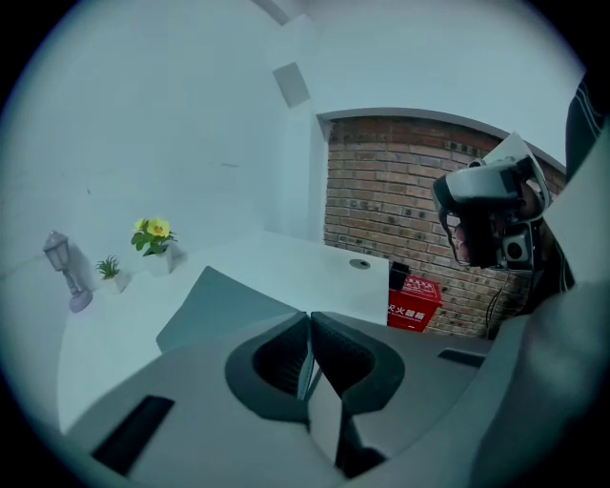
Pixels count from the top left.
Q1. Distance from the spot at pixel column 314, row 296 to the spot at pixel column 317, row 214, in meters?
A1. roughly 0.660 m

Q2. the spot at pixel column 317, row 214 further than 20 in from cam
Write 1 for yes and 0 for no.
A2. 1

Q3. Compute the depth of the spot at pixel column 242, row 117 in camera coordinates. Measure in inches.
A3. roughly 17.6 in

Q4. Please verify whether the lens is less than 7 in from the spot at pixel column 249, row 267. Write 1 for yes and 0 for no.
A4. 0

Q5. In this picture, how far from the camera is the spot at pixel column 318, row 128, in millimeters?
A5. roughly 687 mm

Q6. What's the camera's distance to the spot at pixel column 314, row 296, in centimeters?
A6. roughly 28.4 cm

